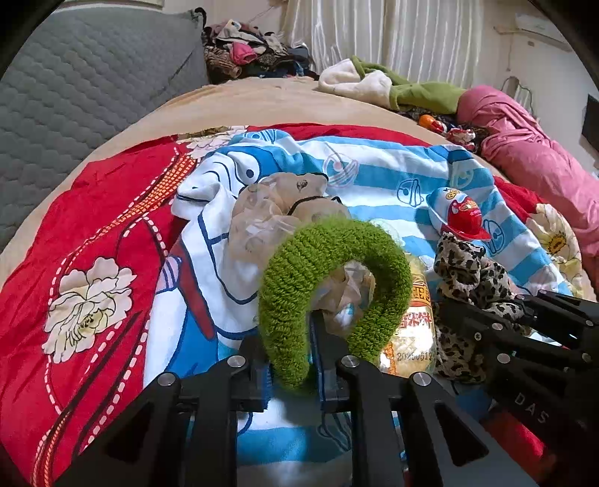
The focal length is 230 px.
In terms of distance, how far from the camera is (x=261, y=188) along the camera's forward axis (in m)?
0.13

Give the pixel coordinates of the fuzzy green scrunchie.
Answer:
(330,289)

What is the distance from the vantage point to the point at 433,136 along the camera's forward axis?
1.609 ft

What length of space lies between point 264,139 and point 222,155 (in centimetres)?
5.4

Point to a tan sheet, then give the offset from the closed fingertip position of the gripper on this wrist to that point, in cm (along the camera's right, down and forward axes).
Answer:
(262, 101), offset (-9.3, -46.8, 40.8)

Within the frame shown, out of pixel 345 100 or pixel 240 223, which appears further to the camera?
pixel 345 100

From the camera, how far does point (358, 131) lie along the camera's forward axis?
281 millimetres

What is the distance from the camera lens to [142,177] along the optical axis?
22.3 cm

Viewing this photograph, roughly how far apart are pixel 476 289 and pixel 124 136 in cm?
69.0

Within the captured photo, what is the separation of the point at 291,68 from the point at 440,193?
1702mm

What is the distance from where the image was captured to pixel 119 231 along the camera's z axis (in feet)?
0.50

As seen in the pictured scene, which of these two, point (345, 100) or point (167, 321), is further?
point (345, 100)

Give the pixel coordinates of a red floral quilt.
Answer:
(94, 244)

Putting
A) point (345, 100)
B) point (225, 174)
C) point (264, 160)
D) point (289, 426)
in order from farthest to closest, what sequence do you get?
point (345, 100) → point (264, 160) → point (225, 174) → point (289, 426)

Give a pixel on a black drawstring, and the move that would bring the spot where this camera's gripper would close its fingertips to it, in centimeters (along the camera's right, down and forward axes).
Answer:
(306, 200), offset (0.5, -6.3, -1.8)

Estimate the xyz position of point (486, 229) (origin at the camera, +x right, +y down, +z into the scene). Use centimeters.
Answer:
(21.1, -3.1, 19.2)

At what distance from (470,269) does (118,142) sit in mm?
639

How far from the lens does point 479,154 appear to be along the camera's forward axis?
458 millimetres

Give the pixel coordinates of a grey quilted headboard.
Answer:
[75, 94]

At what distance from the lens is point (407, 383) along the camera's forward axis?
6.6 cm

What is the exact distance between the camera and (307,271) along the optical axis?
0.237ft

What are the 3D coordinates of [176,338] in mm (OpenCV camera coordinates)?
(-52, 36, 86)
